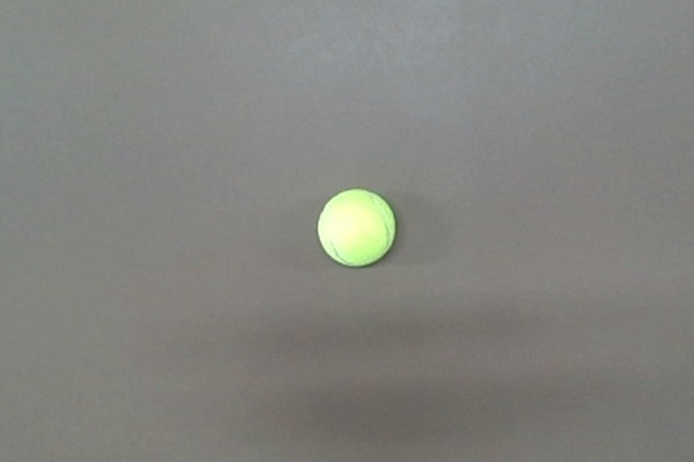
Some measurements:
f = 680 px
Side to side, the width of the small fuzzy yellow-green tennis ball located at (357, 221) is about 0.06 m.
